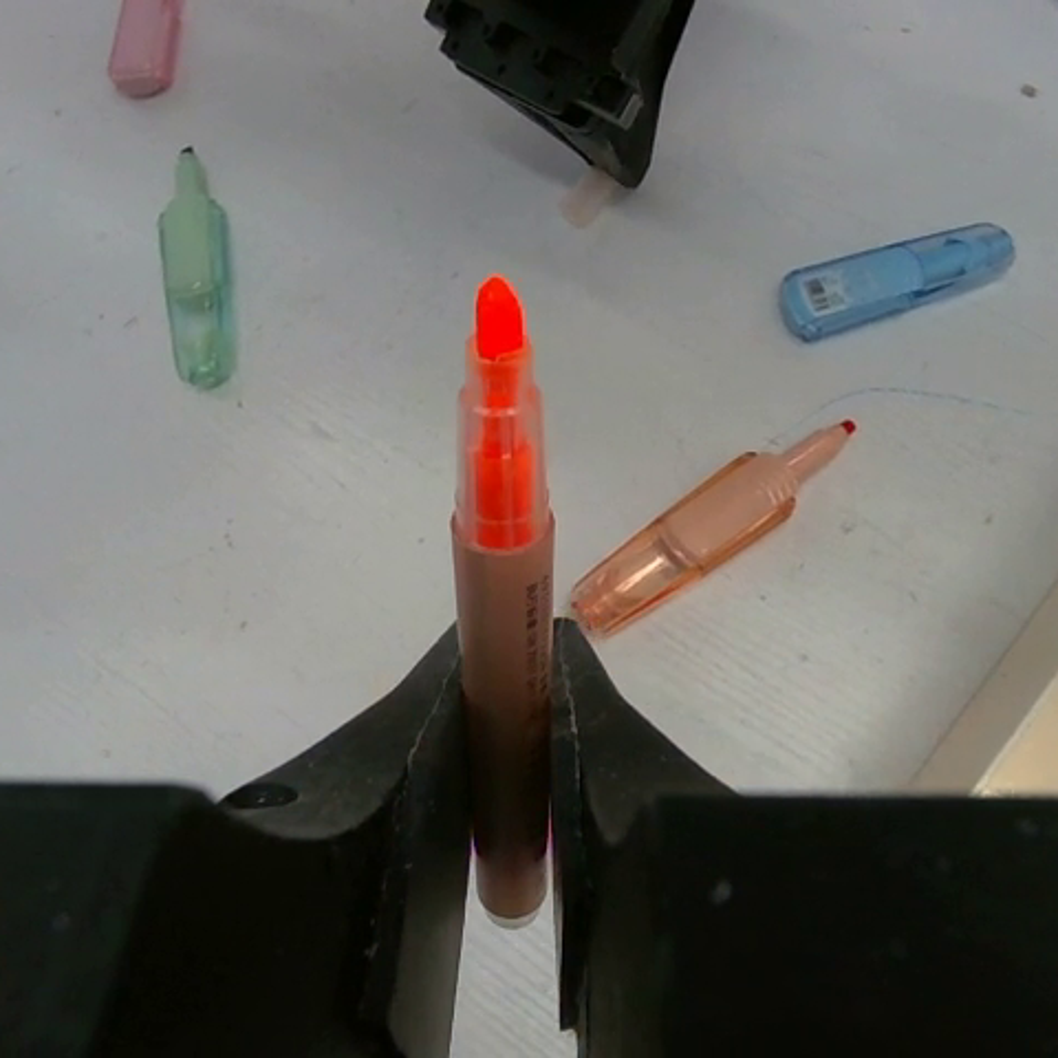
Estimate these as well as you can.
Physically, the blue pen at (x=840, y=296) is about 0.087 m in length.
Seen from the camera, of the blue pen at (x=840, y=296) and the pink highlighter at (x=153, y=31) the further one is the pink highlighter.
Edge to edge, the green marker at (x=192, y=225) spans 0.026 m.
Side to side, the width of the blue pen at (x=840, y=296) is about 0.024 m.
